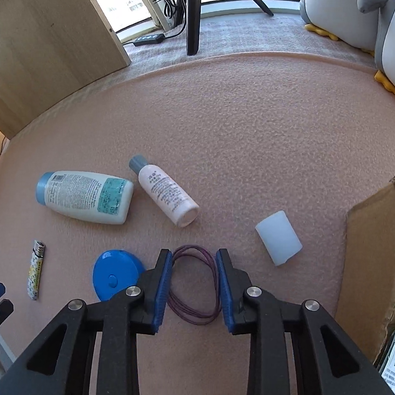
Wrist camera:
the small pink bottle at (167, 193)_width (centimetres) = 2
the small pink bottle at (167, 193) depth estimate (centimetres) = 13
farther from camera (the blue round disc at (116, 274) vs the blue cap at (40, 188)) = blue cap
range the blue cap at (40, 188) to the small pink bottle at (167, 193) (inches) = 7
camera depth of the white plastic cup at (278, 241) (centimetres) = 11
